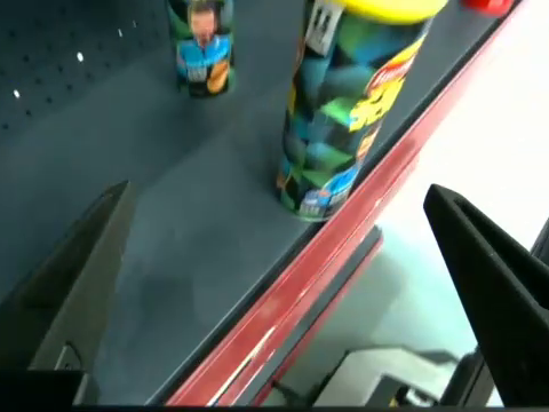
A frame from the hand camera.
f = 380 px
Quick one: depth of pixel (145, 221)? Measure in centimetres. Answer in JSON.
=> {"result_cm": 33.1}
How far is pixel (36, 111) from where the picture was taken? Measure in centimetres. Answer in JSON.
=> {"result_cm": 37.3}
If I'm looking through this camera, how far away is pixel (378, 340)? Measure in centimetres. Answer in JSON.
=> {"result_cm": 117.5}
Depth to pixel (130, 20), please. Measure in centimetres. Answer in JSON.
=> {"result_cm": 41.1}
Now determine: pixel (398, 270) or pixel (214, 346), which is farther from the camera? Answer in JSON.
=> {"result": "pixel (398, 270)"}
